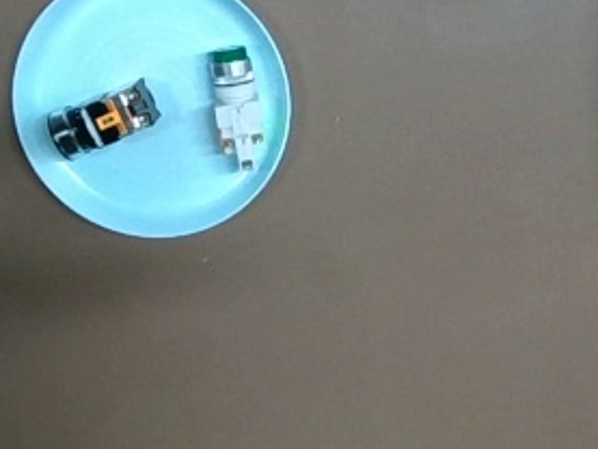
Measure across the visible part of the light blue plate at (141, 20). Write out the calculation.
Actual size: about 18.6 cm
Opposite edges: (14, 101), (290, 101)
Size in the image = 290 - 14 = 276 px
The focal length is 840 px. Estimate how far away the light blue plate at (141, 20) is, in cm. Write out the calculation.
Distance from the camera = focal length * actual size / size in the image = 840 * 18.6 / 276 = 56.6 cm
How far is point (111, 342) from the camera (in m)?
0.63
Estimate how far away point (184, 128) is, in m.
0.58
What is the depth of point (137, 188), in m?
0.59
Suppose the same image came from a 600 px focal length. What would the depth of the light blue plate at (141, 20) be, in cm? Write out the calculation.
Distance from the camera = focal length * actual size / size in the image = 600 * 18.6 / 276 = 40.4 cm
